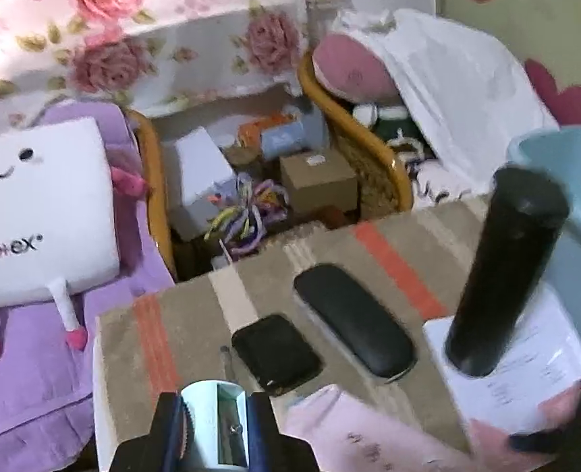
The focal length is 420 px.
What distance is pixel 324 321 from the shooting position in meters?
0.410

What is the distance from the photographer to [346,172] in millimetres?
907

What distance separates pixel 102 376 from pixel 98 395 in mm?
22

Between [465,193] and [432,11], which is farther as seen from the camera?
[432,11]

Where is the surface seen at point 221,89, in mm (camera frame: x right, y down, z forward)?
(-160, -375, 1000)

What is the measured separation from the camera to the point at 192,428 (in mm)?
102

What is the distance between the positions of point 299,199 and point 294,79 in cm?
38.7

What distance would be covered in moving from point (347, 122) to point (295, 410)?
63.7 cm

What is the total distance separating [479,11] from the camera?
3.310ft

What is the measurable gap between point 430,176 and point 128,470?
0.754 metres

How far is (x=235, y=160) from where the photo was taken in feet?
3.168

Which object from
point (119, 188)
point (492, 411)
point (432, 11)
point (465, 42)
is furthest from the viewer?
point (432, 11)

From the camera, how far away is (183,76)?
94.0 centimetres

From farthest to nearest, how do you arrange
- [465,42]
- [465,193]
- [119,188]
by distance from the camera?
[465,42]
[465,193]
[119,188]

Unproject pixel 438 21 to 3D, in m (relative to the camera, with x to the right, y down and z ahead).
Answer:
(0.421, -0.582, 0.971)

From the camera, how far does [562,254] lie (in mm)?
376

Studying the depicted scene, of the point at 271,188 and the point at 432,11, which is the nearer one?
the point at 271,188

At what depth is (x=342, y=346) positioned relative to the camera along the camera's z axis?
1.356ft

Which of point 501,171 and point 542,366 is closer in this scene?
point 501,171

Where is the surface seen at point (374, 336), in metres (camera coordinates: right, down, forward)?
(0.082, 0.093, 0.386)

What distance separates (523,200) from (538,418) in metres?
0.227

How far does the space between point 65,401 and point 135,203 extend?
339 millimetres

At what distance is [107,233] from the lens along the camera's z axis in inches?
22.32
